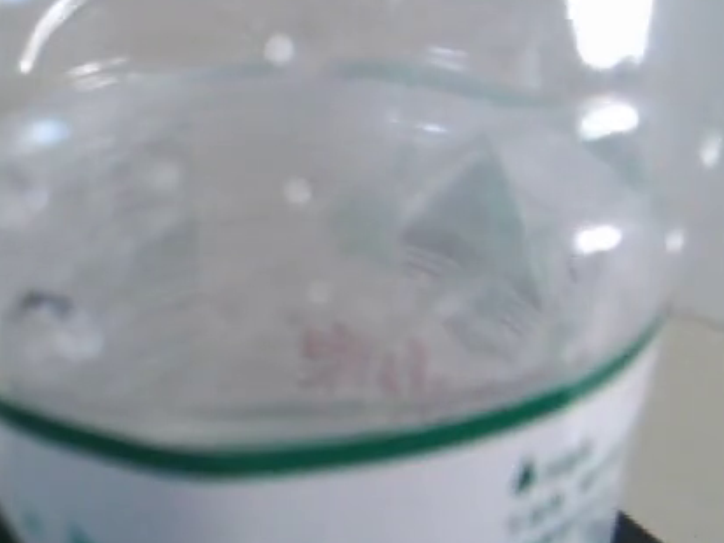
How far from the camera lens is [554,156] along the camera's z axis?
455 mm

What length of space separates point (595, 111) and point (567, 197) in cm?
4.8

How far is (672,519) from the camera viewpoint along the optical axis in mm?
465

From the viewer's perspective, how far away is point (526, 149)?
447 mm

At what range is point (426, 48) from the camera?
1.342ft

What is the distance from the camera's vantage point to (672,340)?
0.540 metres

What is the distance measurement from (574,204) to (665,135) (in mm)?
55

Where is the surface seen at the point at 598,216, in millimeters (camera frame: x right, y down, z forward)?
(127, -30, 480)

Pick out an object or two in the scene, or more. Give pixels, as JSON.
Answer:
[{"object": "clear plastic bottle", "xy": [302, 417]}]

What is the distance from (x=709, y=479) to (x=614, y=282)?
0.380 ft

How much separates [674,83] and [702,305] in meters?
0.161

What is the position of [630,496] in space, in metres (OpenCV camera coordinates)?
(0.141, 0.119, 0.470)

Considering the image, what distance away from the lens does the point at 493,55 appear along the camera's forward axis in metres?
0.418

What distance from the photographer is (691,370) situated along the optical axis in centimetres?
52.7

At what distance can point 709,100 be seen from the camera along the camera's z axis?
434 mm
